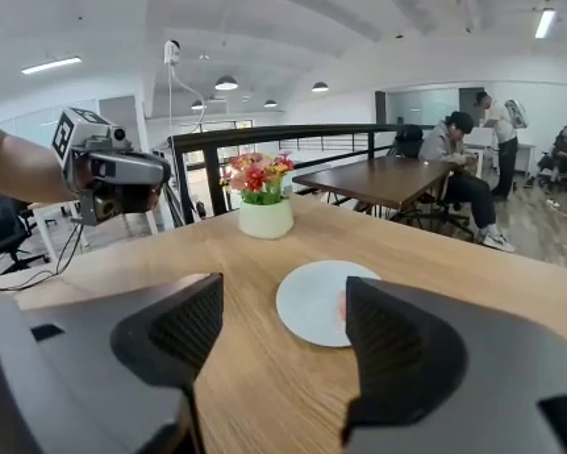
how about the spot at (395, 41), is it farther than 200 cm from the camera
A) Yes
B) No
A) Yes
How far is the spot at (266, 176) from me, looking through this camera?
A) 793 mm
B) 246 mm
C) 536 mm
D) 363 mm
D) 363 mm
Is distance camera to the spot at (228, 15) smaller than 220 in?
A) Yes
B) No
A) Yes
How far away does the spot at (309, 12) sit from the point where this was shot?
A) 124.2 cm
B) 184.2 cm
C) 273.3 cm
C) 273.3 cm
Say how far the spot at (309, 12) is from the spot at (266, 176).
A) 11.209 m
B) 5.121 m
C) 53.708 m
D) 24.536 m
B) 5.121 m
